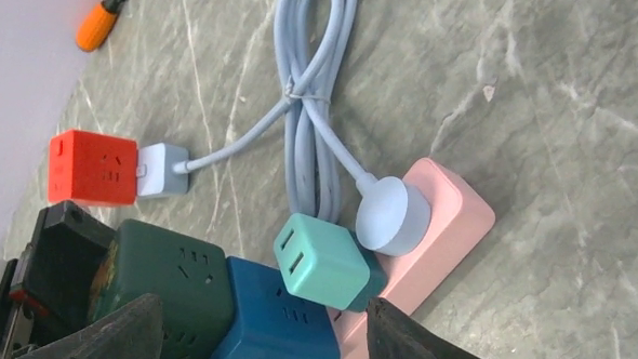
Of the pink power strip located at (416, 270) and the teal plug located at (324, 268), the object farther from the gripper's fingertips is the pink power strip.
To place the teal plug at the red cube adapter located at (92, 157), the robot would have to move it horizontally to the left in the image.
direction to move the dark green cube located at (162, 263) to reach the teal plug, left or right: right
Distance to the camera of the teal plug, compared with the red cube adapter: closer.
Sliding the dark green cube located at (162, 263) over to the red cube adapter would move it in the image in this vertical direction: up.
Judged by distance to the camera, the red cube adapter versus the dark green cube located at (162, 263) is farther.
